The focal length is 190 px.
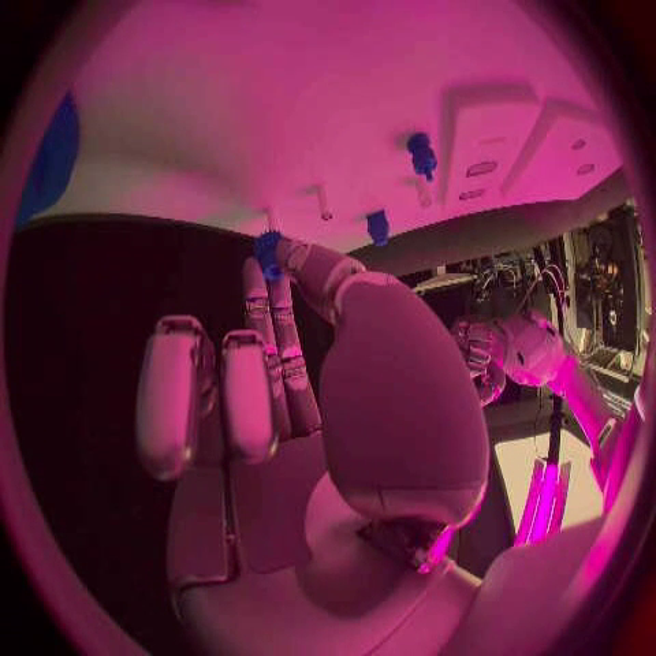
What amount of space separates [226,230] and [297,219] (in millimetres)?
60

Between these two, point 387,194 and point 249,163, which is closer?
point 249,163

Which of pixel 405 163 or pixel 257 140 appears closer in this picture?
pixel 257 140

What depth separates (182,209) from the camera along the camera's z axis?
0.290ft

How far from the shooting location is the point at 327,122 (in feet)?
0.209

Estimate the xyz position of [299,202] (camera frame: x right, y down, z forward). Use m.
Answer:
(-0.017, -0.074, 0.125)

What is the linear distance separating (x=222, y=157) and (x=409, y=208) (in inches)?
6.33

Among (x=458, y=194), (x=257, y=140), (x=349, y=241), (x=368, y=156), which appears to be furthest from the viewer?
(x=349, y=241)

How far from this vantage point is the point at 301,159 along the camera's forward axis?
84 mm

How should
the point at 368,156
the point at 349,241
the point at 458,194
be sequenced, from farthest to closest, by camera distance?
the point at 349,241 > the point at 458,194 > the point at 368,156

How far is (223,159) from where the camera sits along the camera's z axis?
68 mm

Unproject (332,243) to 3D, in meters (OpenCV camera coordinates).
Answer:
(0.012, -0.082, 0.219)

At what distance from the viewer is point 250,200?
10.6cm

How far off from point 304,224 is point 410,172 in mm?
97

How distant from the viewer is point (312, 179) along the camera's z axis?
103 mm

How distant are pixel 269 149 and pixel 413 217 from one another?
0.534 ft

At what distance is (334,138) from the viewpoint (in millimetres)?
74

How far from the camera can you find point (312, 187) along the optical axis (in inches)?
4.36

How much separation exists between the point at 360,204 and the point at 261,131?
100mm

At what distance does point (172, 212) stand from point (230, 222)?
0.045m

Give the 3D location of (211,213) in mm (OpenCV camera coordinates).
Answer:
(-78, -63, 105)

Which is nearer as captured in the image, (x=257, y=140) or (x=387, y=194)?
(x=257, y=140)

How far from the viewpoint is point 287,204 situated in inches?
4.84
